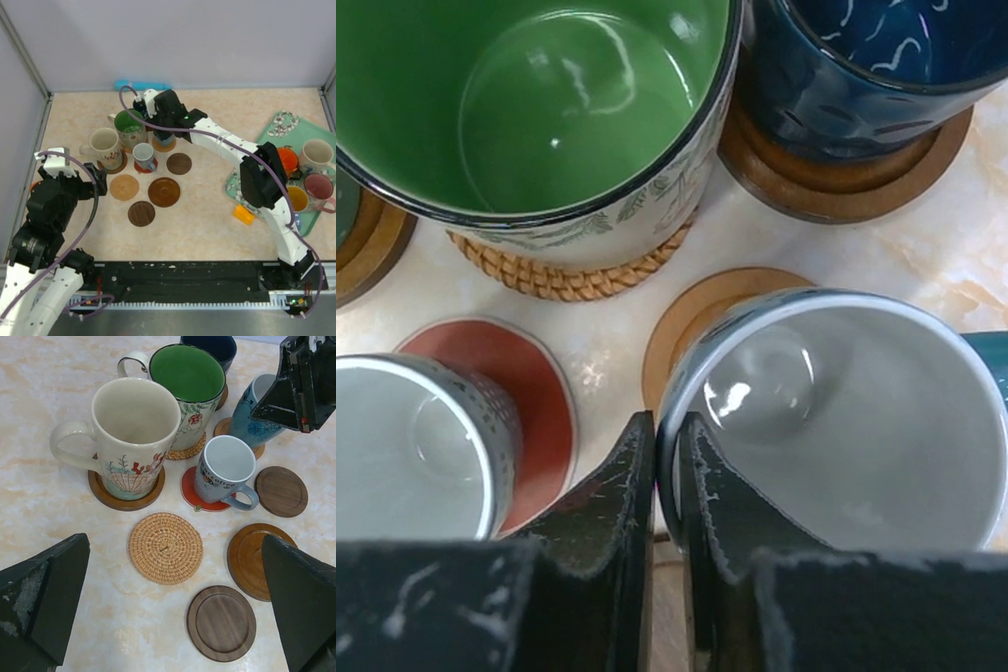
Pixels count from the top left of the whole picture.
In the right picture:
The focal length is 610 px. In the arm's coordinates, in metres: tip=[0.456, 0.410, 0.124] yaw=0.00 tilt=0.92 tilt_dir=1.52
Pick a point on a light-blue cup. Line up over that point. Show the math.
Light-blue cup: pixel (850, 420)
Going straight down, the gripper lands at: (661, 402)
Gap right in the picture ≈ 0.056 m
Gap up in the picture ≈ -0.002 m
Picture right, in the arm's axes = (cos(yaw), sin(yaw)) = (cos(0.00), sin(0.00)) = (1.000, 0.000)
Picture up, in the arm's axes = (-sin(yaw), cos(yaw)) = (0.000, 1.000)
Move = gap right × picture right + gap up × picture up = 0.056 × (1.000, 0.000) + (-0.002) × (0.000, 1.000) = (0.056, -0.002) m
New position = tip + move = (0.456, 0.410) + (0.056, -0.002) = (0.512, 0.408) m
Length of the move = √(0.056² + (-0.002)²) = 0.056 m
Already lined up (within 0.02 m)? 0.056 ≥ 0.02, so no
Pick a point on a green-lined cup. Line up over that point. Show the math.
Green-lined cup: pixel (528, 98)
Going straight down, the gripper lands at: (661, 402)
Gap right in the picture ≈ -0.053 m
Gap up in the picture ≈ 0.117 m
Picture right, in the arm's axes = (cos(yaw), sin(yaw)) = (cos(0.00), sin(0.00)) = (1.000, 0.000)
Picture up, in the arm's axes = (-sin(yaw), cos(yaw)) = (0.000, 1.000)
Move = gap right × picture right + gap up × picture up = -0.053 × (1.000, 0.000) + 0.117 × (0.000, 1.000) = (-0.053, 0.117) m
New position = tip + move = (0.456, 0.410) + (-0.053, 0.117) = (0.403, 0.527) m
Length of the move = √((-0.053)² + 0.117²) = 0.128 m
Already lined up (within 0.02 m)? 0.128 ≥ 0.02, so no
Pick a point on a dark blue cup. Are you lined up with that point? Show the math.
Dark blue cup: pixel (892, 56)
Going straight down, the gripper lands at: (661, 402)
Gap right in the picture ≈ 0.087 m
Gap up in the picture ≈ 0.135 m
Picture right, in the arm's axes = (cos(yaw), sin(yaw)) = (cos(0.00), sin(0.00)) = (1.000, 0.000)
Picture up, in the arm's axes = (-sin(yaw), cos(yaw)) = (0.000, 1.000)
Move = gap right × picture right + gap up × picture up = 0.087 × (1.000, 0.000) + 0.135 × (0.000, 1.000) = (0.087, 0.135) m
New position = tip + move = (0.456, 0.410) + (0.087, 0.135) = (0.543, 0.545) m
Length of the move = √(0.087² + 0.135²) = 0.161 m
Lined up (within 0.02 m)? 0.161 ≥ 0.02, so no
